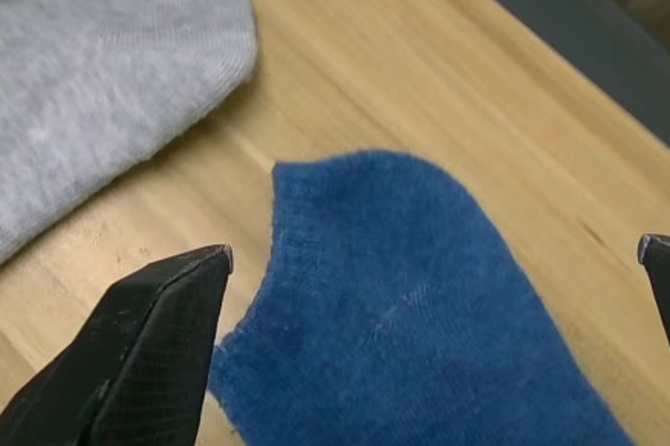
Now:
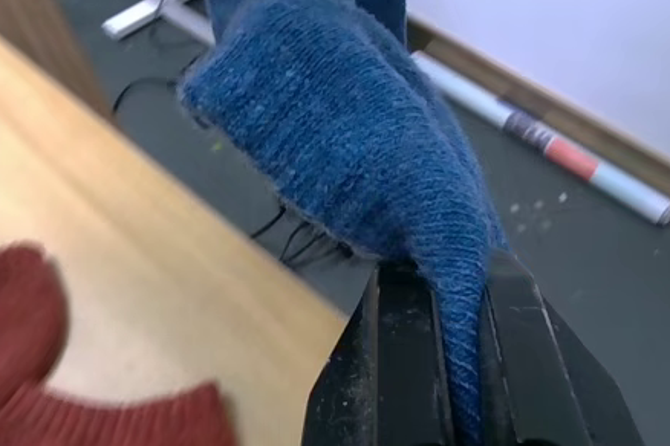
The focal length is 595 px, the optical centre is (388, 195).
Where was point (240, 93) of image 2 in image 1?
moved
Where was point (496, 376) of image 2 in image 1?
on the gripper
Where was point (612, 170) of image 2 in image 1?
out of view
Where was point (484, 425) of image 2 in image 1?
on the gripper
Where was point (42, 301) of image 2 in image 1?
out of view
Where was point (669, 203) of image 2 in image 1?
out of view
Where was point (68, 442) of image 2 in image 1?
out of view
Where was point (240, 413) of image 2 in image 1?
out of view
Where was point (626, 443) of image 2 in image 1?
on the gripper
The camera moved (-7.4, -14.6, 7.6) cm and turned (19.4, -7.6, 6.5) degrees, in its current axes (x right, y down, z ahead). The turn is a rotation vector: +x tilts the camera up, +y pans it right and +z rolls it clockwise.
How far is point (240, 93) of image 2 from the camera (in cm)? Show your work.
Match in image 1: it moved, so can't triangulate
Depth by eye ≈ 8.5 cm
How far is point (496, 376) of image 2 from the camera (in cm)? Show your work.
Match in image 1: it moves with the camera, so can't triangulate
Depth by eye ≈ 6.4 cm
